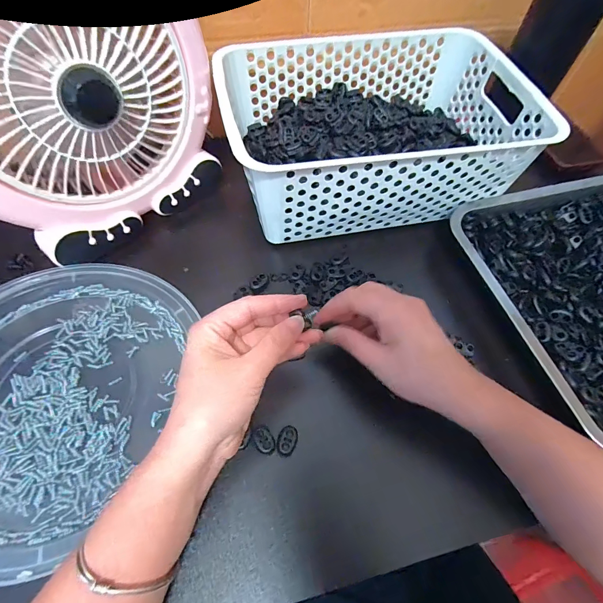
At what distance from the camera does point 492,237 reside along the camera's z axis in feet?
1.213

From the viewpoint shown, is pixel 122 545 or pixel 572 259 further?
pixel 572 259

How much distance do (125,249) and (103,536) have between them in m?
0.266

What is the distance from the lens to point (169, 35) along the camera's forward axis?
310 mm

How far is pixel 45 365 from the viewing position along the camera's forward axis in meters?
0.292

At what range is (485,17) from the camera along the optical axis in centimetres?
47.7

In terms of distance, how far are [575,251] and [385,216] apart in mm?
209

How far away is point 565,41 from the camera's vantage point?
393 mm

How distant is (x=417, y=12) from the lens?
474mm

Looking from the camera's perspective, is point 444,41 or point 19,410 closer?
point 19,410

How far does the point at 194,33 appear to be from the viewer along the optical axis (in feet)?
1.085

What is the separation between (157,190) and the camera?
377 millimetres

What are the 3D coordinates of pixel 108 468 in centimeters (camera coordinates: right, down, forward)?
(-14.4, 12.4, 25.7)

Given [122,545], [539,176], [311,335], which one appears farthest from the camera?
[539,176]

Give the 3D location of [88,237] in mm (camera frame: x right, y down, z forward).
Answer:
(-209, -63, 338)

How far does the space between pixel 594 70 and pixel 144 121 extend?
1.039m

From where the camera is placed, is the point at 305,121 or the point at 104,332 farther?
the point at 305,121

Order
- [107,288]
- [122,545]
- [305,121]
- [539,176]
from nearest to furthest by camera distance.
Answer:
[122,545], [107,288], [305,121], [539,176]

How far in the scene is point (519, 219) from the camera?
37.9cm

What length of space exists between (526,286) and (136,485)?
367 mm

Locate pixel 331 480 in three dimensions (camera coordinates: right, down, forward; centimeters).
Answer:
(2.9, 16.9, 32.5)

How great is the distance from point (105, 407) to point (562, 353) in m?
0.396

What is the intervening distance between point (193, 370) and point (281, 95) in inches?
14.89
